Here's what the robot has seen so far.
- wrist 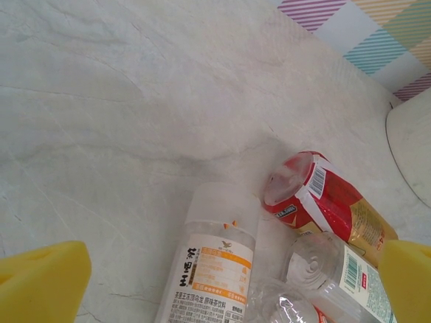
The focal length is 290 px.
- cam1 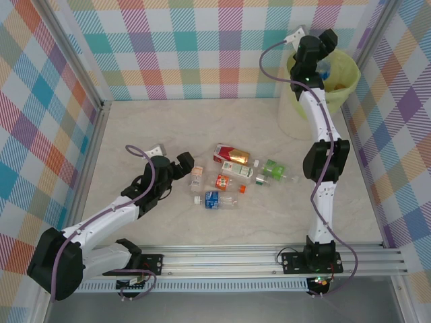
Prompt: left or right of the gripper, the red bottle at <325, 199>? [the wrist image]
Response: right

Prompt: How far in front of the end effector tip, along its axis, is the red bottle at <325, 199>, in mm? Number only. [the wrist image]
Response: 146

